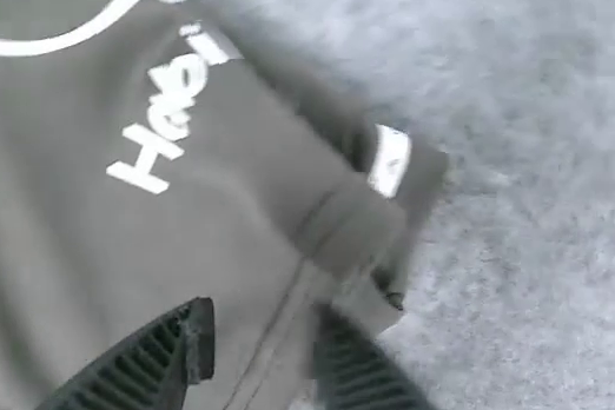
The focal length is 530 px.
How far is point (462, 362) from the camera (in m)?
0.22
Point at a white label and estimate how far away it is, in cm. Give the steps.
Pixel: (394, 149)
Endpoints: (384, 195), (395, 129)
Size in the image = sqrt((395 - 384)**2 + (195 - 129)**2) = 67 px
True size ~ 2.2 cm
Distance = focal length * true size / size in the image = 530 * 2.2 / 67 = 17.4 cm
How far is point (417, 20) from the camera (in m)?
0.18
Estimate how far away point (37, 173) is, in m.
0.16
